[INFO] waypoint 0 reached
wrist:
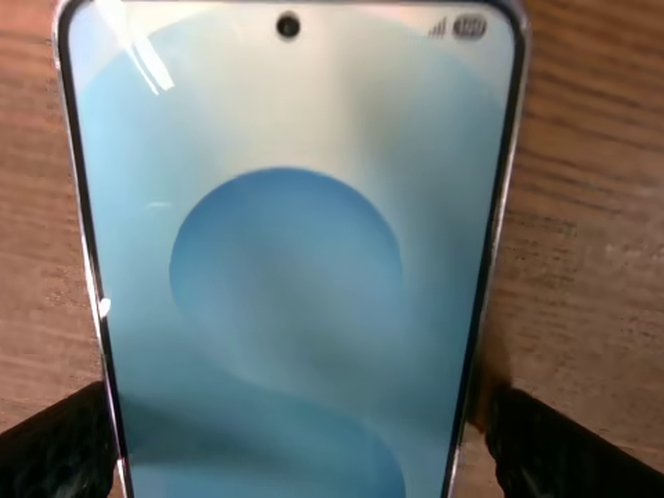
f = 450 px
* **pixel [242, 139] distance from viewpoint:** 0.070 metres
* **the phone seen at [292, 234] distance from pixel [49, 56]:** 0.050 metres
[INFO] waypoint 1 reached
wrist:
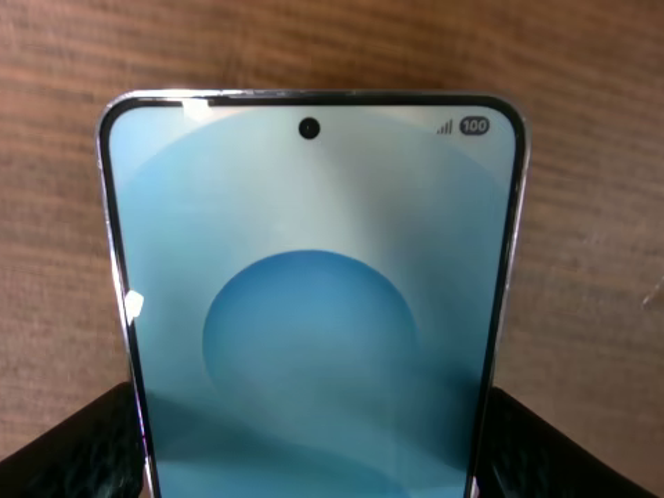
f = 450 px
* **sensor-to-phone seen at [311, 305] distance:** 0.079 metres
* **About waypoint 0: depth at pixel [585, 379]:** 0.097 metres
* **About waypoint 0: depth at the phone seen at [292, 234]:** 0.075 metres
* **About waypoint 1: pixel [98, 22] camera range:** 0.072 metres
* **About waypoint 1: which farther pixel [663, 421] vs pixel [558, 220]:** Pixel [663, 421]
